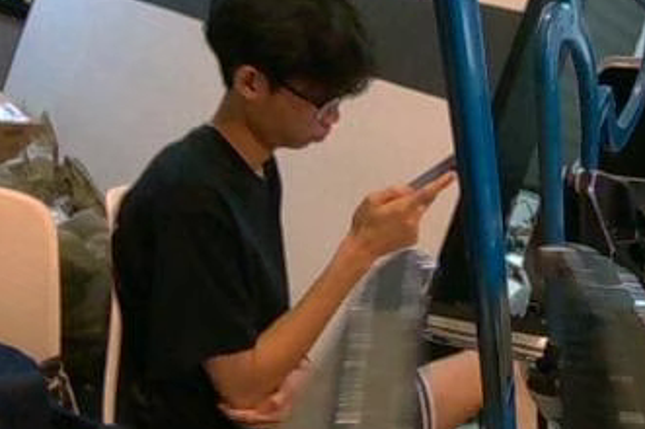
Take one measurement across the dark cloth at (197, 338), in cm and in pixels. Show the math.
Real size ≈ 18.2 cm
Endpoints: (122, 345), (258, 334)
Size in pixels = sqrt((258 - 122)^2 + (345 - 334)^2) = 136 px
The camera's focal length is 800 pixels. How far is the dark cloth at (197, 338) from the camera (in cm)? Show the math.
Depth = focal length * real size / size in pixels = 800 * 18.2 / 136 = 107.1 cm
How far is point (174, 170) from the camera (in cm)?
105.2
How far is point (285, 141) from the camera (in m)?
1.073
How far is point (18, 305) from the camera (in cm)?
101.9
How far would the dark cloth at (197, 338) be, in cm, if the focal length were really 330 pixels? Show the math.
Depth = focal length * real size / size in pixels = 330 * 18.2 / 136 = 44.2 cm
